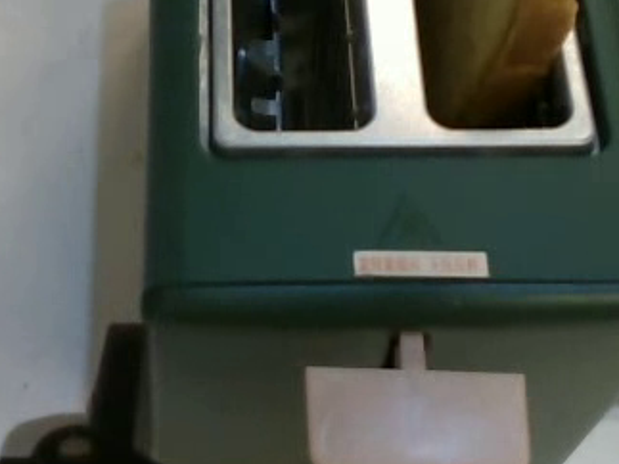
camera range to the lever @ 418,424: 10.8 inches
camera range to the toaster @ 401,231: 10.8 inches
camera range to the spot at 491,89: 12.1 inches
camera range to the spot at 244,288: 10.5 inches
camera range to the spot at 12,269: 17.4 inches
